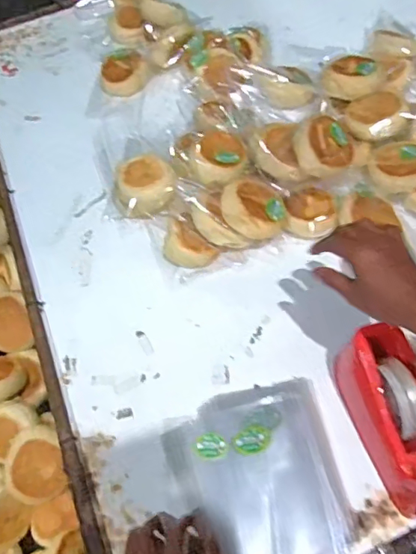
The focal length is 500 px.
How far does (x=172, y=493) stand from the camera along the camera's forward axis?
60.3 centimetres

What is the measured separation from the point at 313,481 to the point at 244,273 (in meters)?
0.297

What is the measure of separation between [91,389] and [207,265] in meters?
0.240

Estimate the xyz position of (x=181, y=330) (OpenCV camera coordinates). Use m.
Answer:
(-0.037, 0.075, 0.703)

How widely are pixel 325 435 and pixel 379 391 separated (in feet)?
0.335

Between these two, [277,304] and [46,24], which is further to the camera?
[46,24]

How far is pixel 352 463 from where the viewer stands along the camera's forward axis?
0.592m

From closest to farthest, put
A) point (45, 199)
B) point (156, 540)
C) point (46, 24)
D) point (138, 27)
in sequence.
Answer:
point (156, 540)
point (45, 199)
point (138, 27)
point (46, 24)

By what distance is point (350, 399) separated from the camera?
622mm

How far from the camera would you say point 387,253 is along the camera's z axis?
0.515 meters

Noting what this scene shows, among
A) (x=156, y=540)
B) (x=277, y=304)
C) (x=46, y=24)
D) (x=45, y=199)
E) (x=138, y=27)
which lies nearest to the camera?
(x=156, y=540)

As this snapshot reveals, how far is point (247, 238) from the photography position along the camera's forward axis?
27.90 inches

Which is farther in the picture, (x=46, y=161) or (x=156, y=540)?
(x=46, y=161)

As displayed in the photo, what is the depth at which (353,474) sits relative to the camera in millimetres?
587

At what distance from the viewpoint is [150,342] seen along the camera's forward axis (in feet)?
2.290

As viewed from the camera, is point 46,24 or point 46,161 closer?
point 46,161

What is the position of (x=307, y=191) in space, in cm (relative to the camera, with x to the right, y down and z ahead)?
(15.1, -13.1, 74.8)

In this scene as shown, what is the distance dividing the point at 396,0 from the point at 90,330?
0.856m

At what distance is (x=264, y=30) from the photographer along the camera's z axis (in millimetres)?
1015

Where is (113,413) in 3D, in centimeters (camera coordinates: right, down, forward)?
(-12.4, 17.9, 65.7)

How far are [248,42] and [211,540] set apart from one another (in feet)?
2.768

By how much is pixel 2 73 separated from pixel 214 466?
36.31 inches

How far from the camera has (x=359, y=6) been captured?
39.52 inches
